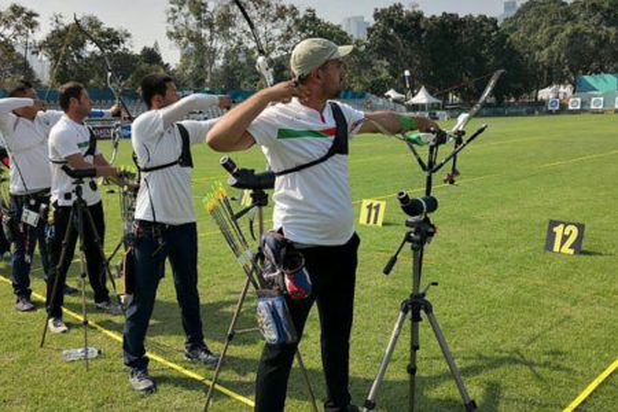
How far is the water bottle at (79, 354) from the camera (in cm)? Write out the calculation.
Opposite edges: (61, 356), (101, 352)
Actual size ≈ 33.4 cm
Size in the image = sqrt((101 - 61)^2 + (356 - 352)^2) = 40 px
Focal length ≈ 570 px
Depth = focal length * actual size / size in the image = 570 * 33.4 / 40 = 475.9 cm
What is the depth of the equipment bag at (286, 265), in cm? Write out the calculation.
Opposite edges: (272, 230), (292, 299)
Actual size ≈ 37.5 cm
Size in the image = sqrt((292 - 272)^2 + (299 - 230)^2) = 72 px
Depth = focal length * actual size / size in the image = 570 * 37.5 / 72 = 296.9 cm
